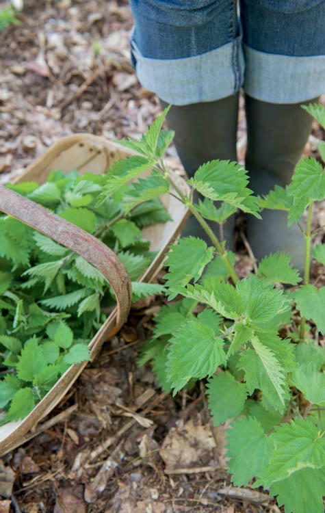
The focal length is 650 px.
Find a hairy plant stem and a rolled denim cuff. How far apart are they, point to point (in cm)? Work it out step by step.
Hairy plant stem: pixel (306, 263), depth ≈ 91.2 cm
Rolled denim cuff: pixel (192, 74), depth ≈ 96.1 cm
Offset across the image ≈ 32.2 cm
Depth offset = 96.1 - 91.2 = 4.9 cm
Total distance = √(offset across the image² + depth offset²) = √(32.2² + 4.9²) = 32.6 cm
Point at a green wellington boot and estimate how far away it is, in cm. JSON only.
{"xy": [272, 170], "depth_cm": 112.0}
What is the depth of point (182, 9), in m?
0.87
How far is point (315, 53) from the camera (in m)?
0.94
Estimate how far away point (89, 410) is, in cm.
103.5
